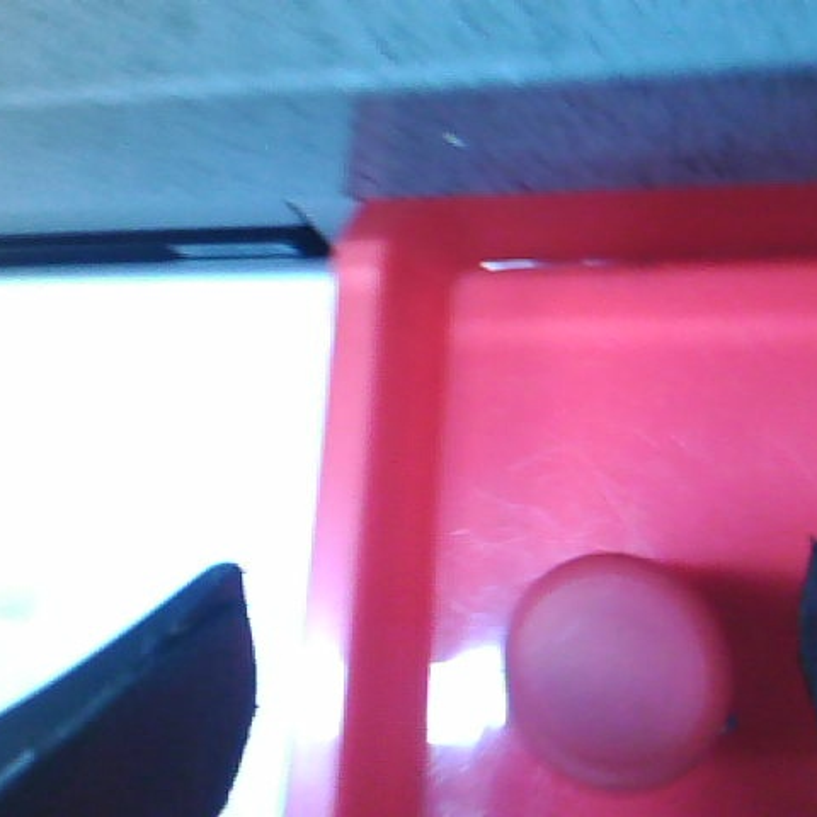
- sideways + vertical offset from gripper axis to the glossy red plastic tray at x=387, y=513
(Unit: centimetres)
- left: 3.7 centimetres, down: 3.2 centimetres
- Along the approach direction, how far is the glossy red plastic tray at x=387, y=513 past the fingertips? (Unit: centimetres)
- approximately 8.8 centimetres
